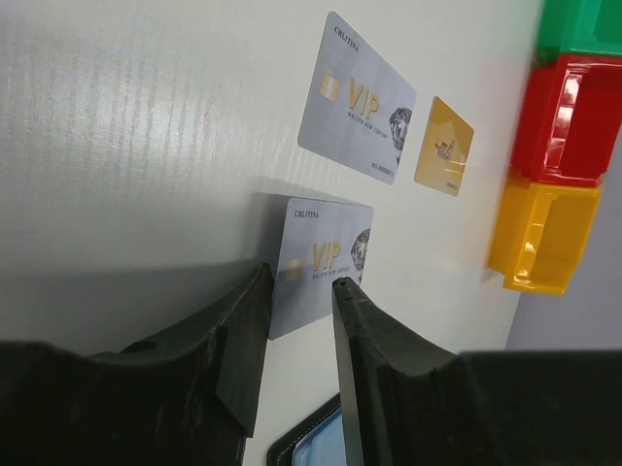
[request] If the arm carries something sideways from the gold card located at x=448, y=138 to the silver VIP card located at x=325, y=233, which direction does it move across the picture, left or right?
[reply] left
[request] Seen from the camera, does reaching the silver VIP card located at x=325, y=233 from its right put the hand between the gold card located at x=448, y=138 and the silver VIP card located at x=325, y=233?
[reply] yes
[request] Were the two exactly the same model, which would appear tinier in this gripper's view, the gold card located at x=448, y=138 or the silver VIP card located at x=325, y=233?
[reply] the gold card
